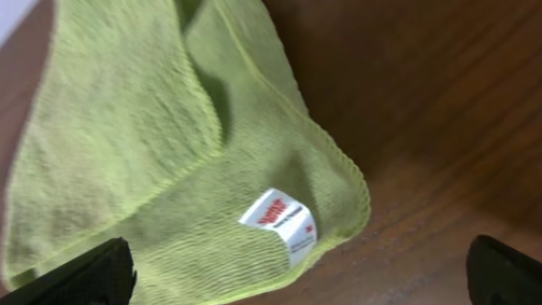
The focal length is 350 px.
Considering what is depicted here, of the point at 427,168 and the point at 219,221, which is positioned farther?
the point at 219,221

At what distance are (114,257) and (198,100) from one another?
0.092 metres

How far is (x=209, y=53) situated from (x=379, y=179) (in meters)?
0.095

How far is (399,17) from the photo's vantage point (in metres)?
0.139

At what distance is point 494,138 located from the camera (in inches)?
4.75

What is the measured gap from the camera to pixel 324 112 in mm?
154

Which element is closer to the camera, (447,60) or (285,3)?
(447,60)

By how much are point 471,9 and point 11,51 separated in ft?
1.111

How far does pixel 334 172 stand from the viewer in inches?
5.67

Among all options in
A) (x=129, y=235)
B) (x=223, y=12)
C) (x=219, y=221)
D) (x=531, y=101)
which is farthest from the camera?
(x=129, y=235)

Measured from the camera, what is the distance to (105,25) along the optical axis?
0.206 meters

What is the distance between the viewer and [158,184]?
0.187m

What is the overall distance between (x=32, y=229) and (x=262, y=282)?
6.27 inches

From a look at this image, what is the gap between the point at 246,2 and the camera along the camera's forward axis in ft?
0.497

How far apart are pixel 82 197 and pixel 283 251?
0.435 ft

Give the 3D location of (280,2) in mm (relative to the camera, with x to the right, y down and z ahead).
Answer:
(5, -73, 168)

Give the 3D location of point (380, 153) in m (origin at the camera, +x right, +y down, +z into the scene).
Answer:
(0.045, 0.000, 0.142)

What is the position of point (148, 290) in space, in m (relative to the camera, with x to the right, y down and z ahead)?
(-0.063, 0.072, 0.190)

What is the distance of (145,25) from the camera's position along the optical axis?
186 millimetres

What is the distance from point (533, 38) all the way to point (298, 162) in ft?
0.332

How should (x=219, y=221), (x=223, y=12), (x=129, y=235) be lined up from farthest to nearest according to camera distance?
(x=129, y=235)
(x=219, y=221)
(x=223, y=12)

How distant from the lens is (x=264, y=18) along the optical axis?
0.152 m
